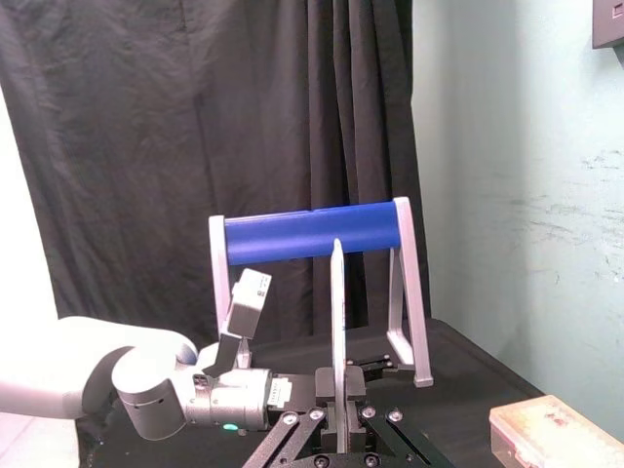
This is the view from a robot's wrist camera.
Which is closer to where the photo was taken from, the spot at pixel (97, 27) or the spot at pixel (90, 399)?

the spot at pixel (90, 399)

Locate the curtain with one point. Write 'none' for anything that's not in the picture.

(147, 117)

